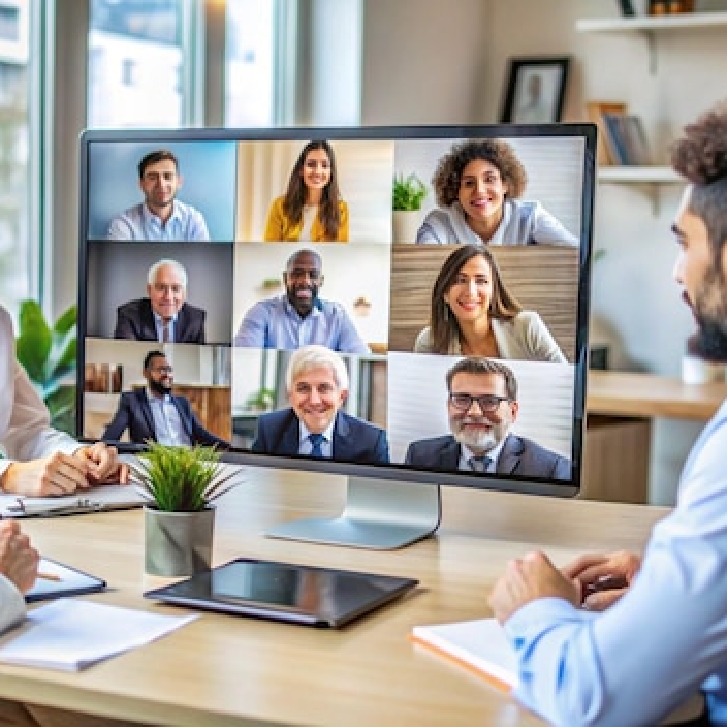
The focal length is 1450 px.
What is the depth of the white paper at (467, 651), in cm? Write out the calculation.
Edges: (413, 627), (517, 684)
True span ~ 11.7 cm
Span in the image = sqrt((517 - 413)**2 + (684 - 627)**2) = 119 px
Depth = focal length * true span / span in the image = 1450 * 11.7 / 119 = 142.6 cm
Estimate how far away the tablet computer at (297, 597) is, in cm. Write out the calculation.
Edges: (144, 594), (416, 580)
True span ~ 30.1 cm
Span in the image = sqrt((416 - 144)**2 + (594 - 580)**2) = 272 px
Depth = focal length * true span / span in the image = 1450 * 30.1 / 272 = 160.5 cm
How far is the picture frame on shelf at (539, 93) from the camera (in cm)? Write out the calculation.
Edges: (505, 90), (566, 90)
True span ~ 23.3 cm
Span in the image = 566 - 505 = 61 px
Depth = focal length * true span / span in the image = 1450 * 23.3 / 61 = 553.9 cm
